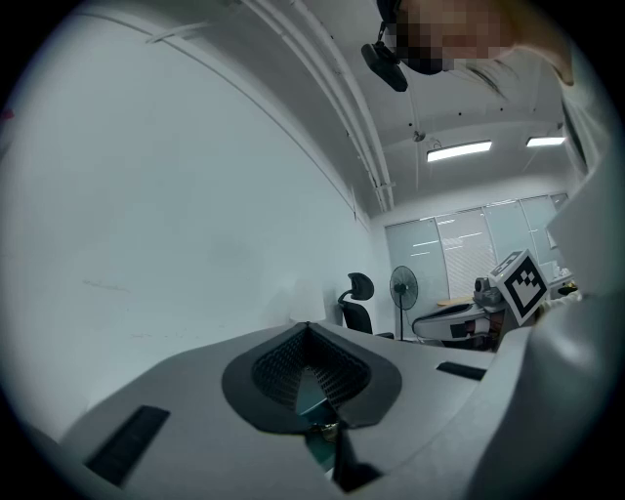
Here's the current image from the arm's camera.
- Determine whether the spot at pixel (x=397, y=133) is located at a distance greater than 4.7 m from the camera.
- no
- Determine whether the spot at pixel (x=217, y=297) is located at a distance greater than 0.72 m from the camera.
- no
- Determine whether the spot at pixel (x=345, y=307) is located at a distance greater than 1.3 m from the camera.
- no
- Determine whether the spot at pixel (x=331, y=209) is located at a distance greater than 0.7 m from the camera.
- yes
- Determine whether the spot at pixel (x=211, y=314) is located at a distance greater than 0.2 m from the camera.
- yes
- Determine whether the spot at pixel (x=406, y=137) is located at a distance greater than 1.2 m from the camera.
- yes
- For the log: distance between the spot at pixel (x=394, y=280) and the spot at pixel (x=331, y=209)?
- 2.04 m
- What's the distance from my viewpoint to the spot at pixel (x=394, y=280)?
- 2.55 m
